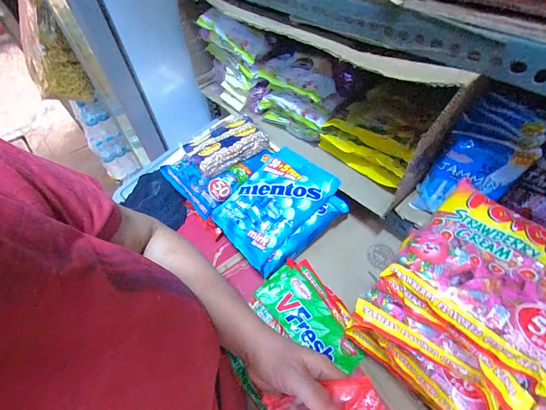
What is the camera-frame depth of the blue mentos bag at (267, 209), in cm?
48.3
